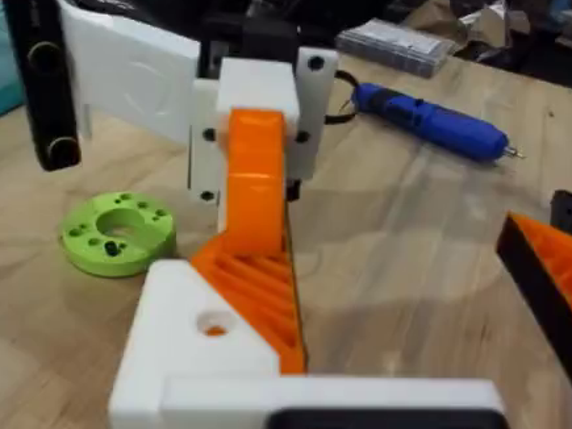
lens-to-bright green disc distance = 404 mm.
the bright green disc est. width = 87 mm.
